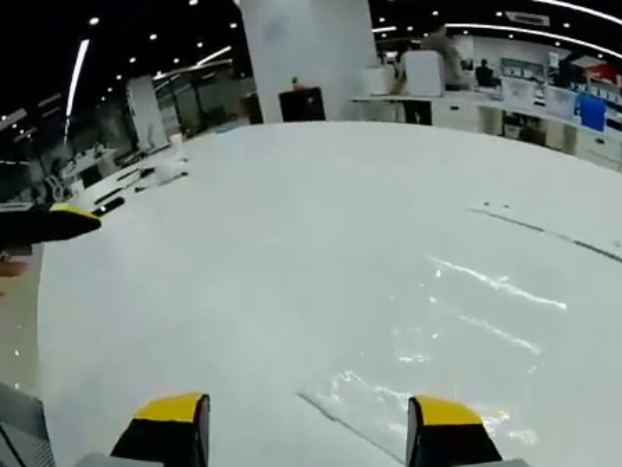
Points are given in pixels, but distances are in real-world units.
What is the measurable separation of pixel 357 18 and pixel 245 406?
3.344 m

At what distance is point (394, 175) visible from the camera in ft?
1.797

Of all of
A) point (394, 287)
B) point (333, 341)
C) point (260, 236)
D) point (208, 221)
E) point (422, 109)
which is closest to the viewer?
point (333, 341)

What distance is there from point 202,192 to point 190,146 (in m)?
0.866

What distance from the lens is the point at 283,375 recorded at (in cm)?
20.7

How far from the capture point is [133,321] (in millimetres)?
280

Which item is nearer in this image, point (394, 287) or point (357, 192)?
point (394, 287)

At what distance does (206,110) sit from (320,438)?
612.8cm

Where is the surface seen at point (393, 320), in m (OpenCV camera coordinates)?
(0.072, 0.075, 0.241)

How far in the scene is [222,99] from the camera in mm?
5292

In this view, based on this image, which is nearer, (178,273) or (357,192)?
(178,273)

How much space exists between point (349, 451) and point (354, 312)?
0.130m

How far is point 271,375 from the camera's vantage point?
20.8cm

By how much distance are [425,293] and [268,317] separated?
15.2 centimetres

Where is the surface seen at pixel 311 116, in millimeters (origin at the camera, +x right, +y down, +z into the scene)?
(9, -1071, 2520)

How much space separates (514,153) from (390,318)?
69.1cm

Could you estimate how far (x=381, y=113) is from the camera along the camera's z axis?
2.732m

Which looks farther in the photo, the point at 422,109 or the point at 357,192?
the point at 422,109

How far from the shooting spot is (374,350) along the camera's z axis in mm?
216

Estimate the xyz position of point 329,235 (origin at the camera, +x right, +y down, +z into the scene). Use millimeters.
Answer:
(24, 3, 382)

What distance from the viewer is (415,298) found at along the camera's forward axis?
0.260 meters

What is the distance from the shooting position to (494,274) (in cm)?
26.7

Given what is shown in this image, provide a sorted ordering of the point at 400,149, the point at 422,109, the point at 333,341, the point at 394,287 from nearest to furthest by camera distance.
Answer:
the point at 333,341 → the point at 394,287 → the point at 400,149 → the point at 422,109
